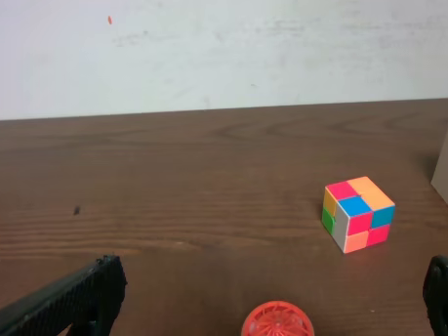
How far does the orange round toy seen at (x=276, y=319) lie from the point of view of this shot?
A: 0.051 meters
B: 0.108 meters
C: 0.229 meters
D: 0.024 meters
C
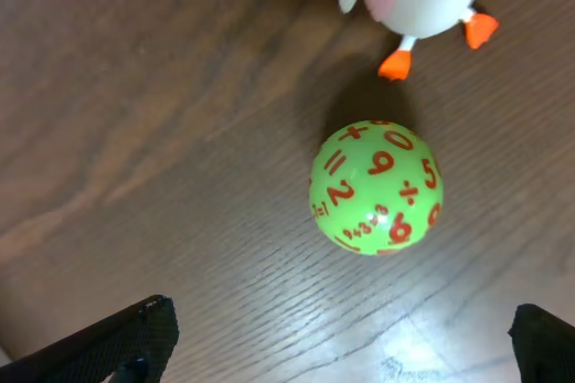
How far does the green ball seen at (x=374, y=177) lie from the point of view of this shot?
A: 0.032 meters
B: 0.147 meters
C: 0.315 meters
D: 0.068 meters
B
